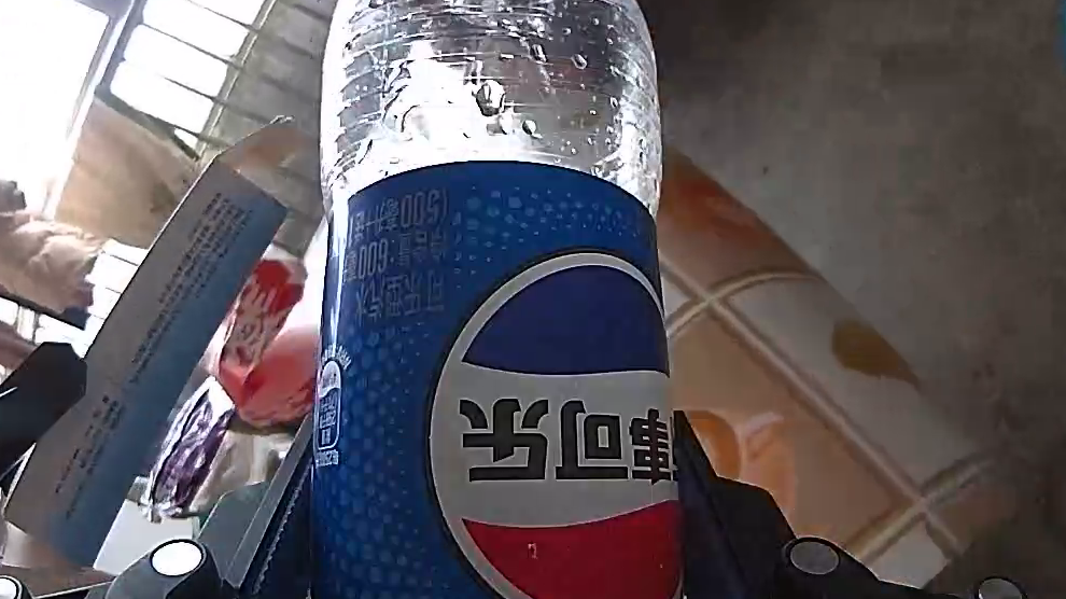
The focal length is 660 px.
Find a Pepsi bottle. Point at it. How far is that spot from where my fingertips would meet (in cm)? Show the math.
Where the fingertips would meet: pixel (511, 450), depth ≈ 12.9 cm
Pepsi bottle: pixel (458, 529), depth ≈ 8.3 cm
Forward = object depth − fingertip depth = 8.3 − 12.9 = -4.6 cm
Right of the fingertips ≈ -0.7 cm
Down from the fingertips ≈ -0.2 cm
Total distance = √(forward² + right² + down²) = √((-4.6)² + (-0.7)² + (-0.2)²) = 4.7 cm
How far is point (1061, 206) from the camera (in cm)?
45.2
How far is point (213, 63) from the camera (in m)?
2.190
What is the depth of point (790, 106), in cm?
78.9
